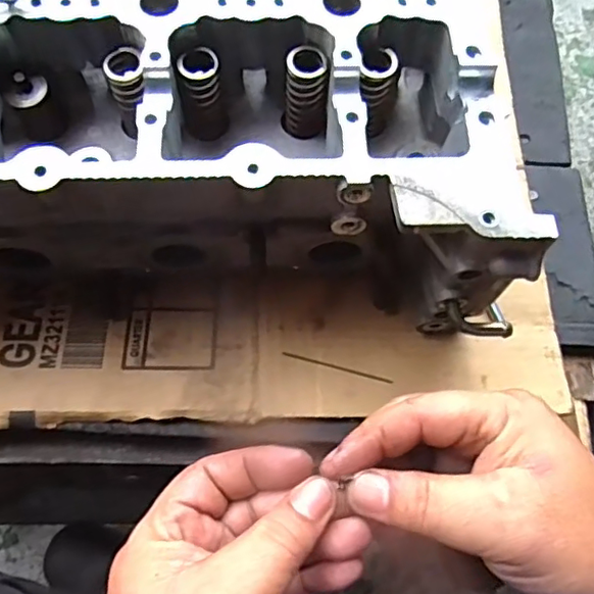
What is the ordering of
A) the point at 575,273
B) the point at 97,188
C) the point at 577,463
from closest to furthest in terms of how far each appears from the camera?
the point at 577,463 < the point at 97,188 < the point at 575,273

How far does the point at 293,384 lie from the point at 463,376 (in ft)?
0.35

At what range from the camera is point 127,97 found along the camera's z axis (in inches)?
12.78

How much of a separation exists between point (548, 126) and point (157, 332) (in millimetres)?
337

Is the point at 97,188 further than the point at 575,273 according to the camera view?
No

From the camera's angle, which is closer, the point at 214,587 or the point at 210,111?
the point at 214,587

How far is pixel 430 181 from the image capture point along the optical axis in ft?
0.90

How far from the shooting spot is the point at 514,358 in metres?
0.38

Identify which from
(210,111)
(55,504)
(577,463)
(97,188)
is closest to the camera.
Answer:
(577,463)

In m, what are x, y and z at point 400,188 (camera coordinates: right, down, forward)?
(0.048, -0.050, 0.274)

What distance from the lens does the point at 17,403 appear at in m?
0.36

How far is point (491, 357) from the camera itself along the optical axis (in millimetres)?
384

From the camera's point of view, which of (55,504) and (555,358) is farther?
(55,504)

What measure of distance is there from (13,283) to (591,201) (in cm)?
84.6

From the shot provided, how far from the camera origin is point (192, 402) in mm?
364

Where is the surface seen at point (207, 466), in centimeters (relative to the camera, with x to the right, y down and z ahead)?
(-3.9, 7.4, 26.0)

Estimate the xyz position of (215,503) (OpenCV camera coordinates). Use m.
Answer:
(-0.035, 0.088, 0.254)

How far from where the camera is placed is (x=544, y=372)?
38.0cm

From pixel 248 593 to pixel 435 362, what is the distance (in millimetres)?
211

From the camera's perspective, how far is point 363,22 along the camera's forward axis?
31.1 centimetres

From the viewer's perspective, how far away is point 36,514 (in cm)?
65.5

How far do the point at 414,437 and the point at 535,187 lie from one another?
0.888 feet

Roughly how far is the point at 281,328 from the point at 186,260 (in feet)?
0.24
